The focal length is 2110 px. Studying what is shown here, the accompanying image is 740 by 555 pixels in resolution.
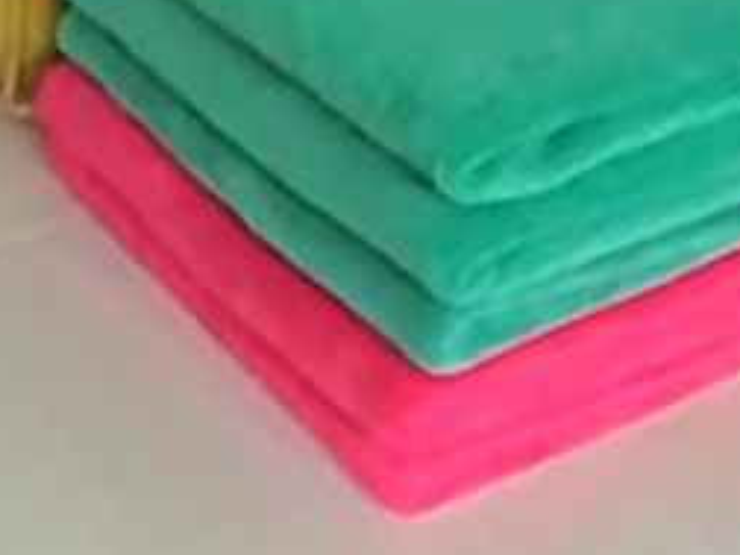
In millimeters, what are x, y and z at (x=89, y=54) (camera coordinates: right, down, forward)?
(-78, -62, 582)

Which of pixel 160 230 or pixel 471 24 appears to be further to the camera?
pixel 160 230

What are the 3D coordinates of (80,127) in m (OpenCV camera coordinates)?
(-0.080, -0.042, 0.583)

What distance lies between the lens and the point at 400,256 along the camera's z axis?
0.483m

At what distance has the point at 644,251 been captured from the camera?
1.718ft

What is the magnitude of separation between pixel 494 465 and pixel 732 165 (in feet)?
0.315

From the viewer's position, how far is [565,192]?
47.8 centimetres

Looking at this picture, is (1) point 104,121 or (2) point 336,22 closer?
(2) point 336,22

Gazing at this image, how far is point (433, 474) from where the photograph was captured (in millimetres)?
525

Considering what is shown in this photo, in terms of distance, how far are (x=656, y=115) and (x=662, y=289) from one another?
0.230ft

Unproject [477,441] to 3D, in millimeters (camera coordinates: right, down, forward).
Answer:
(27, 41, 528)

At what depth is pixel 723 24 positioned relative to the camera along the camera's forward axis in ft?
1.691

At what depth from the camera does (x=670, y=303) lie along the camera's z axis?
55.0cm

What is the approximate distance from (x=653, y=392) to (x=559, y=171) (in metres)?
0.109

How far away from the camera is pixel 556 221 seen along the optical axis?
1.580 ft

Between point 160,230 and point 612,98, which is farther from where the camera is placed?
point 160,230

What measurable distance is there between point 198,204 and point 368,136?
9.3 centimetres

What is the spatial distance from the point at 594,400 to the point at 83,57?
170mm

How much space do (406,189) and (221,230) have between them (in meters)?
0.091

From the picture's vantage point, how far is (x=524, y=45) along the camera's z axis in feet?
1.592

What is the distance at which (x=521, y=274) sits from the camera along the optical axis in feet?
1.606
